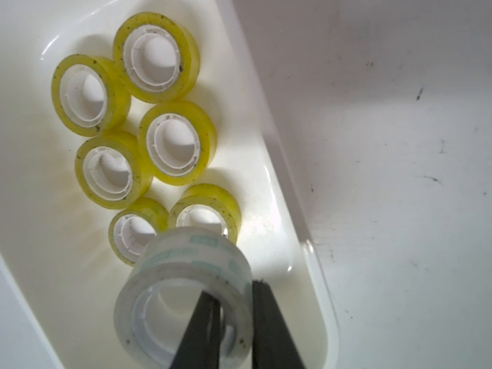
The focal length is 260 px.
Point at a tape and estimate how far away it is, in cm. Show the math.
Location: (189, 262)
Opposite edges: (116, 301), (251, 302)
Size in the image = √((251 − 116)² + (302 − 301)²) = 135 px
Real size ≈ 4.3 cm
Distance from the camera = focal length × real size ÷ size in the image = 260 × 4.3 ÷ 135 = 8.3 cm
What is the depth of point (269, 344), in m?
0.065
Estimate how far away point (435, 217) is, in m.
0.166
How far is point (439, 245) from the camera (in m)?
0.169
